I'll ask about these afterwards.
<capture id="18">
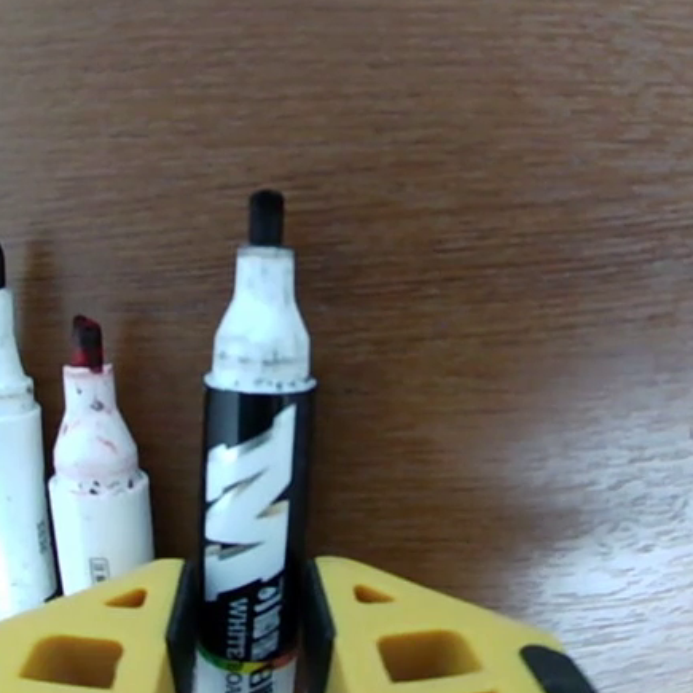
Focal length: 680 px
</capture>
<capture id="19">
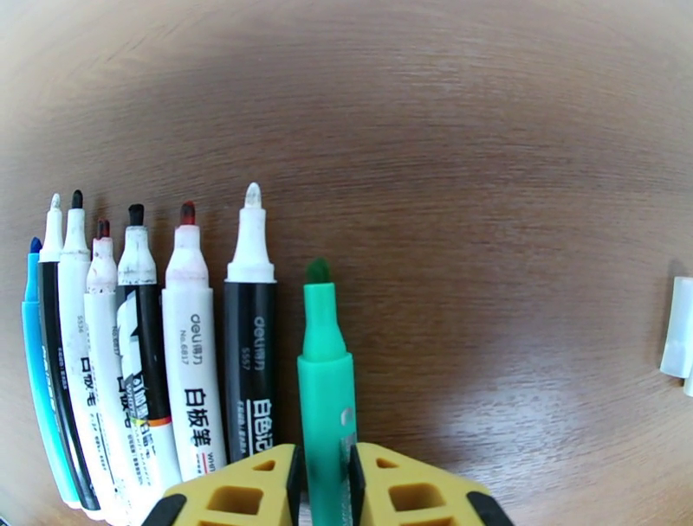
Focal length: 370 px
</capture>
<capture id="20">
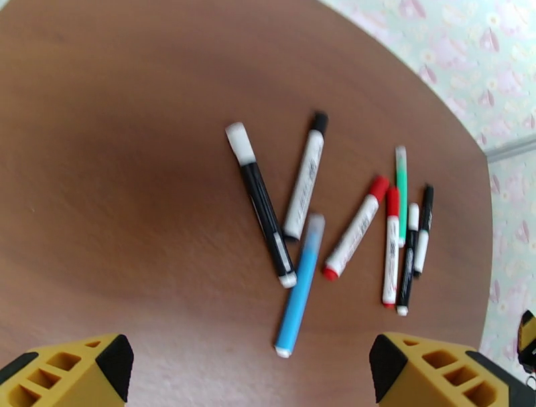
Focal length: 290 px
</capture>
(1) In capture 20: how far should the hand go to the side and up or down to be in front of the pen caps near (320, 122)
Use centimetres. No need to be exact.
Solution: 7cm right; 4cm up
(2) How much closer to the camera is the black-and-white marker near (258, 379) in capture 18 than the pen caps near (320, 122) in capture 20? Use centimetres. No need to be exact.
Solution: 20cm
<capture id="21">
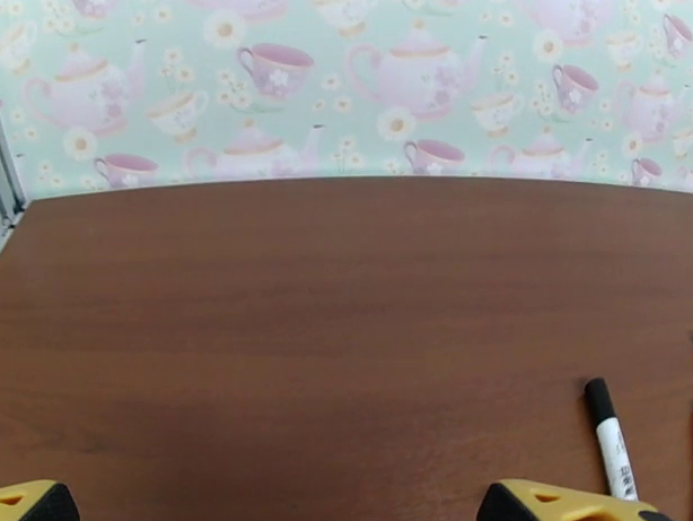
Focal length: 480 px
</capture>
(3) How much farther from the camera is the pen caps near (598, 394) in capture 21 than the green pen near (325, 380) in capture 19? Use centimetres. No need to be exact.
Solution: 15cm
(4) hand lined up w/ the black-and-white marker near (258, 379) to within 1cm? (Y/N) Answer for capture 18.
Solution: N
